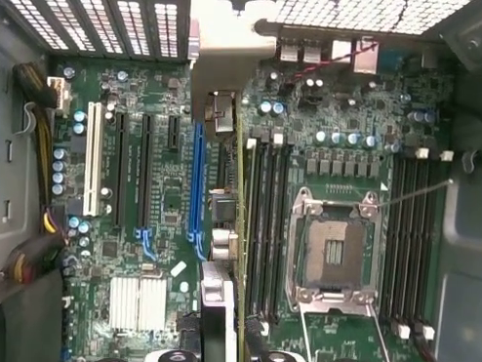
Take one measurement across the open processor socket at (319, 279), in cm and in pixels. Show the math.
Real size ≈ 7.7 cm
Opposite edges: (286, 282), (378, 276)
Apparent size = √((378 - 286)² + (282 - 276)²) = 92 px
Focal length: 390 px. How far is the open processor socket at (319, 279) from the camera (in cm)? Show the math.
Depth = focal length × real size / apparent size = 390 × 7.7 / 92 = 32.6 cm
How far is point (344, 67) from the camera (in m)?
0.290
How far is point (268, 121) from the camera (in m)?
0.307
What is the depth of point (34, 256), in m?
0.240
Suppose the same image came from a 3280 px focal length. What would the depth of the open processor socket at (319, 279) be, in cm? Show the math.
Depth = focal length × real size / apparent size = 3280 × 7.7 / 92 = 274.5 cm
